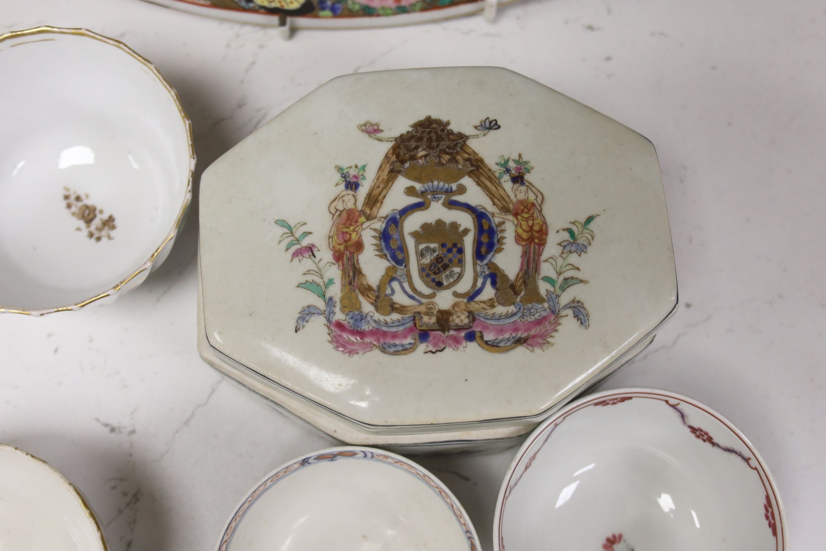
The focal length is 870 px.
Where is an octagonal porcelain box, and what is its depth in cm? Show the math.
Location: (434, 256)
Edges: (202, 279), (668, 230)
Size in the image = √((668 - 202)² + (279 - 230)²) = 469 px
True size ≈ 14.1 cm
Distance = focal length · true size / size in the image = 870 · 14.1 / 469 = 26.2 cm
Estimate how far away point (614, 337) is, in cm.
25.2
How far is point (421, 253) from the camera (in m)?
0.263
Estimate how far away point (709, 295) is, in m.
0.308
